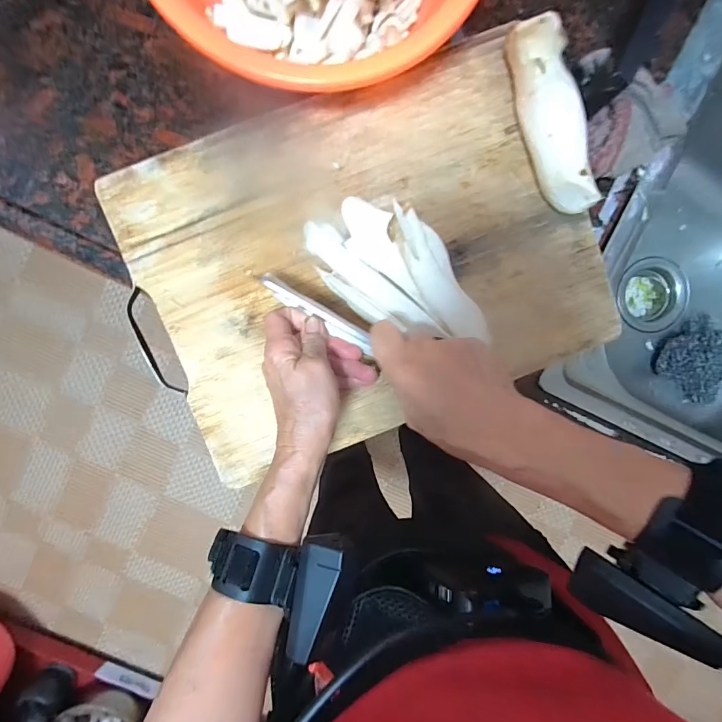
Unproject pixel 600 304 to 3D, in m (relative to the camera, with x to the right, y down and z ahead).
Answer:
(0.219, -0.051, 0.362)

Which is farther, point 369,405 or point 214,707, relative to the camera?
point 369,405

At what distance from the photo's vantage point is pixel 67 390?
1162 millimetres

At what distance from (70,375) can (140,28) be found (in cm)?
110.5

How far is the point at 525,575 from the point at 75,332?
1316mm

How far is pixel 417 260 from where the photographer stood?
12.60 inches

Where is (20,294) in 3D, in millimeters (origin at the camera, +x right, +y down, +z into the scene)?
(-959, -187, 1114)

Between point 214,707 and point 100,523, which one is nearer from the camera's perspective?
point 214,707

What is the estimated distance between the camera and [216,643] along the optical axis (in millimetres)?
232

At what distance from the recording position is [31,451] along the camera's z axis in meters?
1.139

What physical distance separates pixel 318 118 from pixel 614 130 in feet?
0.796

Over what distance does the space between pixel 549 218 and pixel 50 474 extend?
1.410m

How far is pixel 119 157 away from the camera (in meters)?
0.350

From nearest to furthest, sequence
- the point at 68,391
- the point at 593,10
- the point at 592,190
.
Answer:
the point at 592,190
the point at 593,10
the point at 68,391

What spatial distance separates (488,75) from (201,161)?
25.3 centimetres

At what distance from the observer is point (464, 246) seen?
34.9cm

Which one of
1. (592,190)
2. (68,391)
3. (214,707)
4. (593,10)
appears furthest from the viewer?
(68,391)

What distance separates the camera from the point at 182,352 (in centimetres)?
34.5

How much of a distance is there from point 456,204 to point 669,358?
45.8cm

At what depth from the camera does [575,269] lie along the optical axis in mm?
357

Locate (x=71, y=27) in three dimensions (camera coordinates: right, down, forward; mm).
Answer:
(-246, -284, 338)

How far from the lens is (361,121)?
335mm

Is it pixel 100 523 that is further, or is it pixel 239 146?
pixel 100 523
